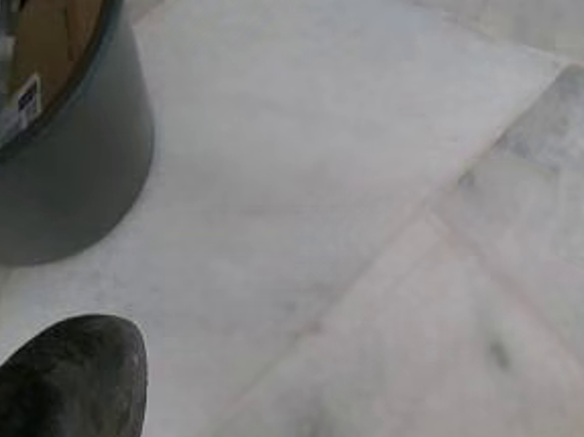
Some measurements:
From the camera, how far is the spot at x=13, y=297?
Around 27.2 inches
From the camera, how far is the spot at x=481, y=11?
Around 29.7 inches
Which lies at the greater depth: the spot at x=117, y=368 or the spot at x=255, y=155?
The spot at x=255, y=155
How much distance separates the camera from the spot at x=241, y=273?
Around 27.2 inches
Is the spot at x=1, y=163 less than 34 inches from the camera? Return a boolean.
True
the depth at the spot at x=448, y=311?
Around 26.8 inches
Now find how far the spot at x=481, y=11 is from the spot at x=255, y=155.
Around 9.6 inches
